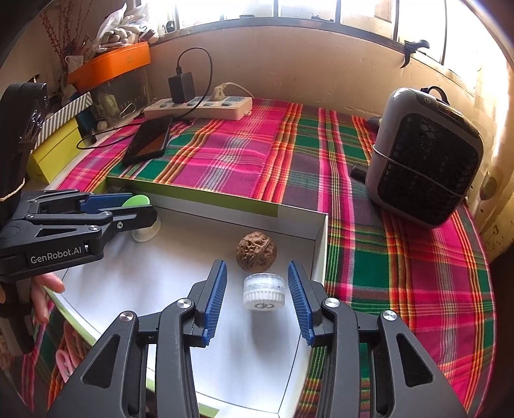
spatial distance the grey heater at pixel column 400, row 180 to the white cap at pixel column 263, row 291:
16 cm
front-most of the grey heater, the white cap at pixel column 263, row 291:
the white cap
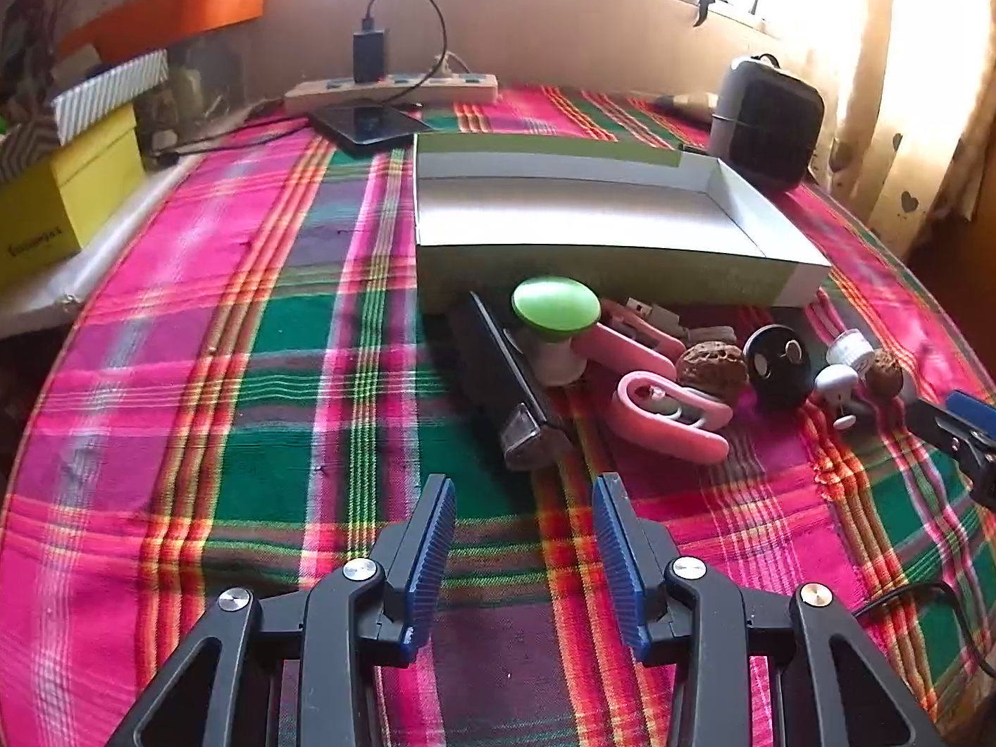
spatial distance the plaid cloth at pixel column 251, row 397 to the dark phone at pixel column 369, row 127:
29 cm
front-most of the dark phone, the green-topped knob:
the green-topped knob
